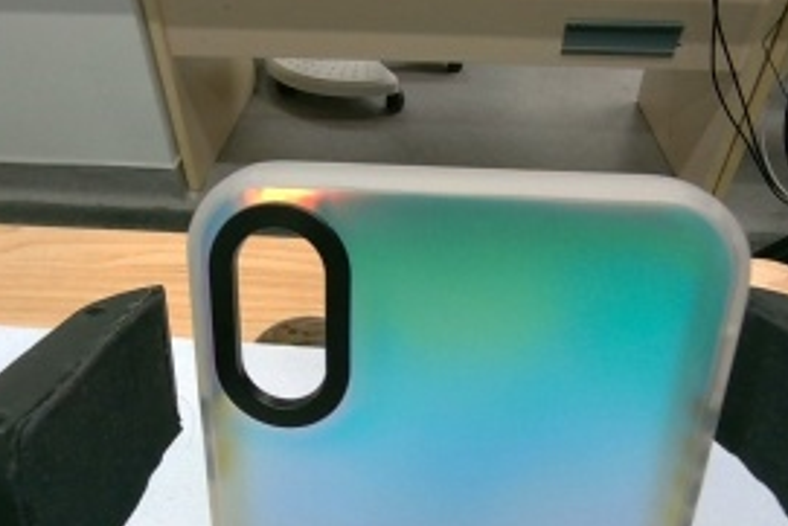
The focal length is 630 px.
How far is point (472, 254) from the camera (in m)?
0.070
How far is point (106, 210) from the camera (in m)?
1.441
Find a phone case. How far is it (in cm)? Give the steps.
Position in the image: (463, 489)
Opposite edges: (202, 393), (719, 393)
Size in the image = 719 - 202 = 517 px
Actual size ≈ 6.3 cm
Distance from the camera = focal length · actual size / size in the image = 630 · 6.3 / 517 = 7.7 cm
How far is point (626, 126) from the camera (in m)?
1.736
